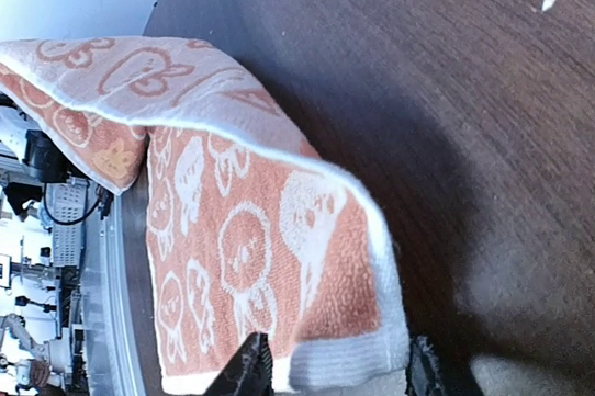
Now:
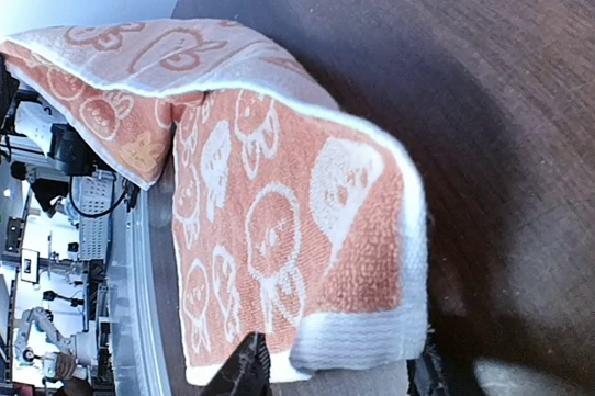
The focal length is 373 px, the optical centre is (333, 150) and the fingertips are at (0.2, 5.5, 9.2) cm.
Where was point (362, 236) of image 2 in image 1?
[338, 270]
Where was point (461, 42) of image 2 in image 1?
[424, 78]
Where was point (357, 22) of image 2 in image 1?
[327, 50]
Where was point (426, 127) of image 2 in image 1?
[389, 158]
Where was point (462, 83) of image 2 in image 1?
[424, 118]
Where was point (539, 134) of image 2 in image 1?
[493, 171]
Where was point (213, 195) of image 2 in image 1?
[187, 210]
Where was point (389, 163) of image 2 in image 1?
[350, 198]
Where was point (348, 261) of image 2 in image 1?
[329, 293]
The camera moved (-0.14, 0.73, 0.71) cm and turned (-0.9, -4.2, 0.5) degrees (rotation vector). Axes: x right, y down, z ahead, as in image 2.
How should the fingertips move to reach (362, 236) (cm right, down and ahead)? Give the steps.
Same point in image 1: (338, 270)
Lens distortion: too large to triangulate
Depth by eye ≈ 9.4 cm
Right of the camera = (x - centre x) * depth / focal length = (362 - 333) * 9.4 / 373 = 0.7 cm
Down from the camera = (y - centre y) * depth / focal length = (236 - 150) * 9.4 / 373 = 2.2 cm
Offset = (right, down, depth) - fingertips = (0.7, 2.2, 9.4) - (0.2, 5.5, 9.2) = (0.5, -3.3, 0.2) cm
If I closed now, would that point be between the fingertips? no
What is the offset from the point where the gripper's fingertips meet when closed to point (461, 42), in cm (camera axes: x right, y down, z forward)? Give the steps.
Same point in image 1: (424, 78)
Lens distortion: too large to triangulate
Depth by eye ≈ 10.1 cm
Right of the camera ≈ 3.7 cm
Down from the camera ≈ -3.1 cm
Offset = (right, down, depth) - fingertips = (3.7, -3.1, 10.1) - (0.2, 5.5, 9.2) = (3.5, -8.6, 0.9) cm
If I closed now, would that point be between the fingertips? no
